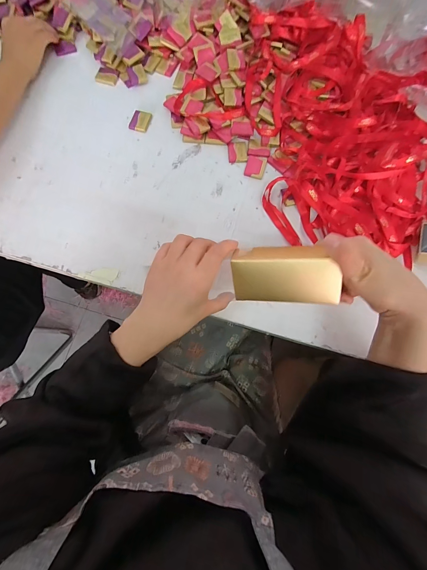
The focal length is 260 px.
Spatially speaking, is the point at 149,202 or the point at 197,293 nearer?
the point at 197,293

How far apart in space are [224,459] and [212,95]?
57.9cm

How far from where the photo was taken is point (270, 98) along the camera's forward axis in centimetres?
47.0

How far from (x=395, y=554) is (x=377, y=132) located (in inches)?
20.07

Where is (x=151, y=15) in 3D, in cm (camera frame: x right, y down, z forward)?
(-11.9, -51.6, 50.1)

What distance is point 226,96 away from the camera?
1.532 feet

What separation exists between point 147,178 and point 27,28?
328 mm

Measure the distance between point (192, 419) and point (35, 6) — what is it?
840 millimetres

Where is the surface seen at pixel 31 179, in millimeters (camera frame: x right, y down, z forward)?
(-306, -177, 440)

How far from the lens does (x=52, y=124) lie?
467 mm

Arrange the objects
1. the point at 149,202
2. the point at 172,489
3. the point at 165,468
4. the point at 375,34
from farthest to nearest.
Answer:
the point at 375,34 > the point at 149,202 > the point at 165,468 > the point at 172,489

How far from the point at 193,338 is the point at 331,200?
0.33m

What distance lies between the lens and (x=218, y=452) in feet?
1.05

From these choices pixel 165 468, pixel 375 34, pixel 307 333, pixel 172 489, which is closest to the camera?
pixel 172 489

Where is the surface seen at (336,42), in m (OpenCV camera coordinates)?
(0.223, -0.437, 0.473)

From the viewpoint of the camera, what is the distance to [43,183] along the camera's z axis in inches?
17.34

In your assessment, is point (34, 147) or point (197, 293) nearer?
point (197, 293)

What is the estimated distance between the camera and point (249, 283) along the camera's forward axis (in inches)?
11.68

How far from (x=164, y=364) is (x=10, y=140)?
0.48 meters

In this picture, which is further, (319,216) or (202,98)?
(202,98)

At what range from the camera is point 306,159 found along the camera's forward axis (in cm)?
42.2

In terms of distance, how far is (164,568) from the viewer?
18.4 cm

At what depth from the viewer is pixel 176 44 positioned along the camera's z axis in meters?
0.51
